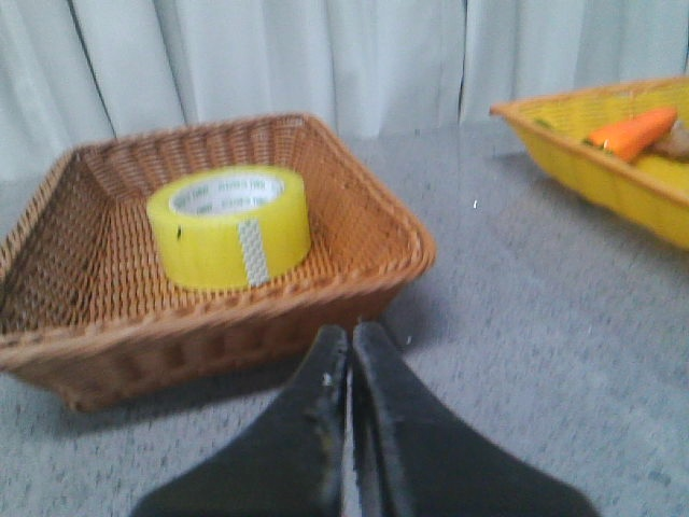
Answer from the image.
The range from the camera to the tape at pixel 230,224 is 331 mm.
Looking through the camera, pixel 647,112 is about 539 mm away.
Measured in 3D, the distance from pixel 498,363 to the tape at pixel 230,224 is 179 mm.
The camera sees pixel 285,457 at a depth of 62 mm.
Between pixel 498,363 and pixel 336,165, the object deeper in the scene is pixel 336,165.
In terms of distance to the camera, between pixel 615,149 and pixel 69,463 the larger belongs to pixel 615,149.
